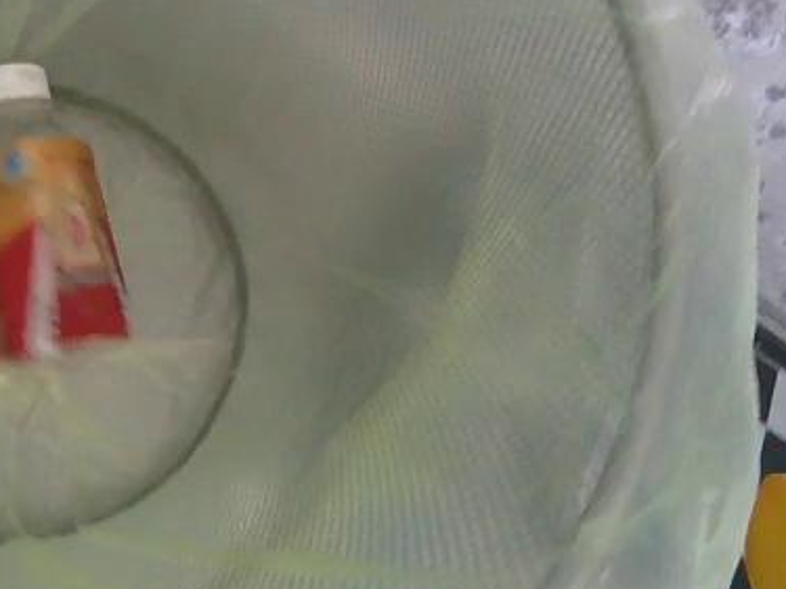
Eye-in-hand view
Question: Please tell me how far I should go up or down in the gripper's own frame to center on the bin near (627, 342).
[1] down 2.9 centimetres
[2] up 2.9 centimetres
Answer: [1]

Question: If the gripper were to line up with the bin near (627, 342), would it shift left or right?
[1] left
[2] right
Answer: [2]

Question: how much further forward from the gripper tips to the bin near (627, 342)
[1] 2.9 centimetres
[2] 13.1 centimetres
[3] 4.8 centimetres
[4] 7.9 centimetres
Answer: [4]

